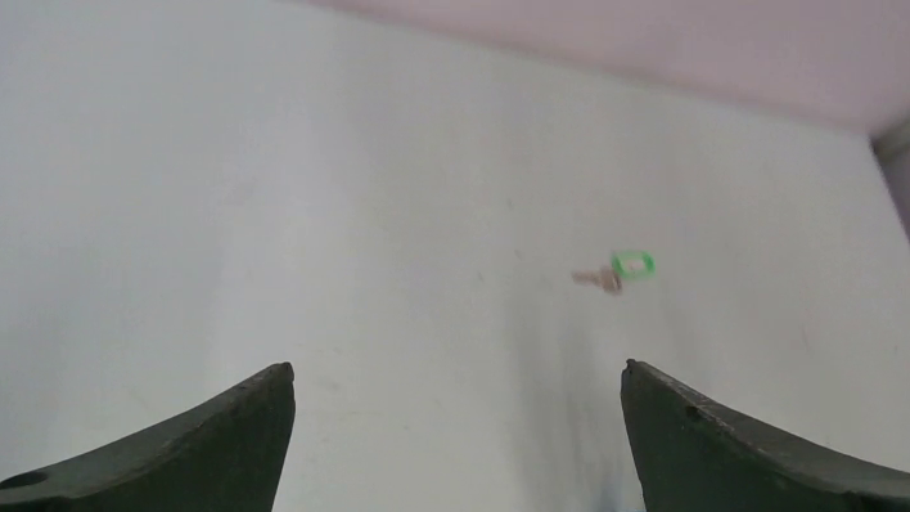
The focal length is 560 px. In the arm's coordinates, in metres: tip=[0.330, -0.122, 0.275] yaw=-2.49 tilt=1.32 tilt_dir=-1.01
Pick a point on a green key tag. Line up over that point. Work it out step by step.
Green key tag: at (631, 263)
Spot straight below the gripper: (335, 491)
Gap right in the picture ≈ 0.265 m
Gap up in the picture ≈ 0.223 m
Picture right, in the arm's axes = (cos(yaw), sin(yaw)) = (cos(-2.49), sin(-2.49)) = (-0.795, -0.606)
Picture up, in the arm's axes = (-sin(yaw), cos(yaw)) = (0.606, -0.795)
Move = gap right * picture right + gap up * picture up = 0.265 * (-0.795, -0.606) + 0.223 * (0.606, -0.795) = (-0.076, -0.338) m
Target = tip + move = (0.330, -0.122) + (-0.076, -0.338) = (0.254, -0.460) m
Length of the move = sqrt((-0.076)^2 + (-0.338)^2) = 0.346 m
Lined up already (within 0.02 m)? 0.346 >= 0.02, so no
